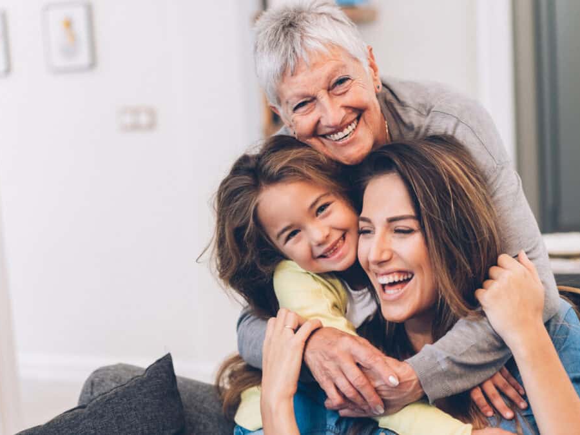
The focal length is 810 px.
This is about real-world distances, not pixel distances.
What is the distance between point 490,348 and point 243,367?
0.53m

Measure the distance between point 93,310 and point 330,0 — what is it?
9.10ft

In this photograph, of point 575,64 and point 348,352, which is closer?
point 348,352

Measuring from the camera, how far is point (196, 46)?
3.58 metres

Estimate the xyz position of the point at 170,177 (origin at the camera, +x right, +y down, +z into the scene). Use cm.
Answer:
(-56, -19, 378)

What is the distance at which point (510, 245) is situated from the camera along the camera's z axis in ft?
4.87

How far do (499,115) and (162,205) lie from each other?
1636 millimetres

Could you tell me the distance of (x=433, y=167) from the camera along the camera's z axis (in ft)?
4.74

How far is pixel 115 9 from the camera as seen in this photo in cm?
377

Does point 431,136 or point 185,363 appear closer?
point 431,136

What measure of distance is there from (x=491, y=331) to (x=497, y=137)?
15.5 inches

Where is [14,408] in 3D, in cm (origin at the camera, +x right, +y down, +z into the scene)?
(-77, 53, 227)

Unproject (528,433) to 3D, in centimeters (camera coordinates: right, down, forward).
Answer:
(42, 38, 141)

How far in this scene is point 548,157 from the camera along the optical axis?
3.86m

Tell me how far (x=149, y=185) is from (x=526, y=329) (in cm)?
271

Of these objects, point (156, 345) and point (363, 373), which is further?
point (156, 345)

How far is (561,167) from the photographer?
387 cm

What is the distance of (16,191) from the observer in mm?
4088

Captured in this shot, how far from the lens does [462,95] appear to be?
5.29ft

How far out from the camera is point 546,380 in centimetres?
133

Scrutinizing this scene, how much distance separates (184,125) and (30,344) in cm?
148
